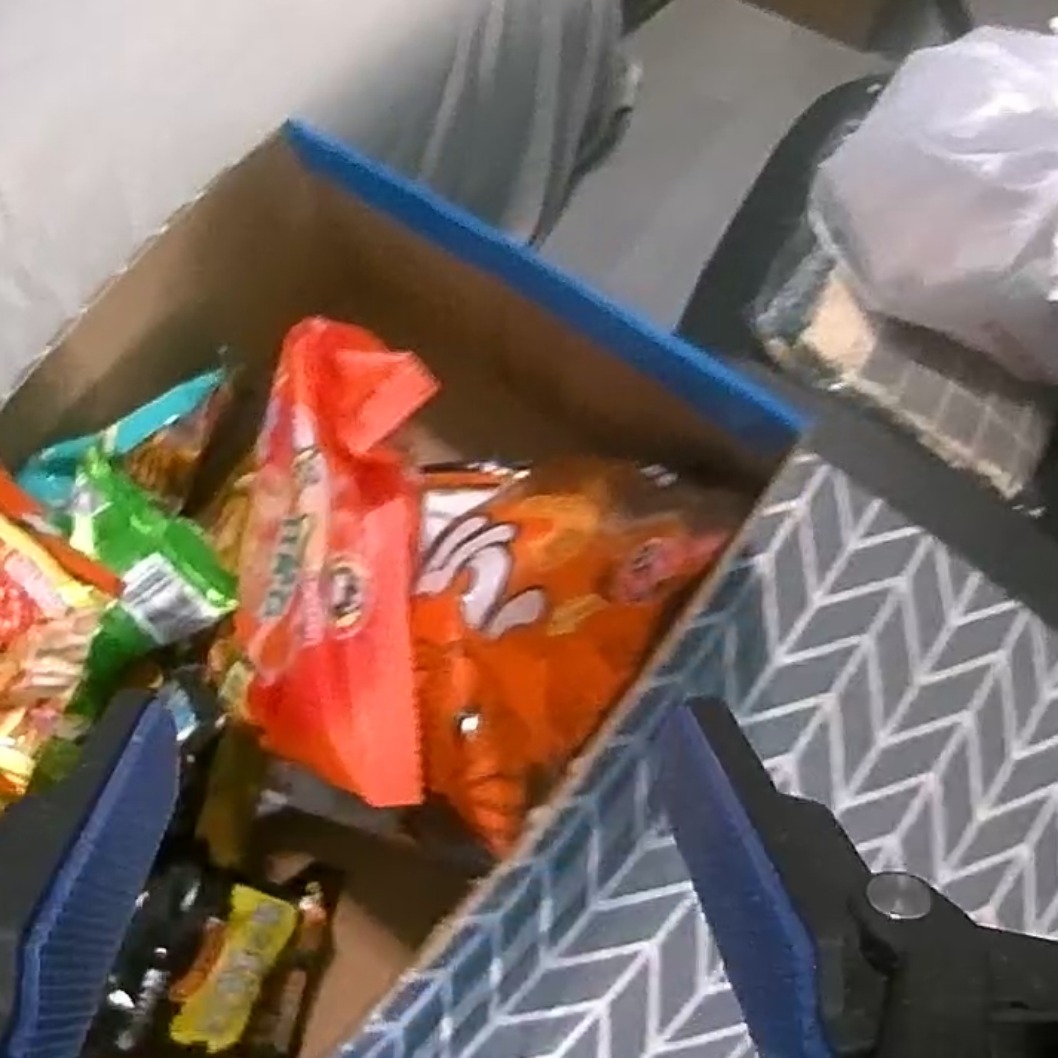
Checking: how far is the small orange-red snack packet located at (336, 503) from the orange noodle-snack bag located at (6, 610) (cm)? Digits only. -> 10.0
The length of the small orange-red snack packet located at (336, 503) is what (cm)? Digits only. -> 13.0
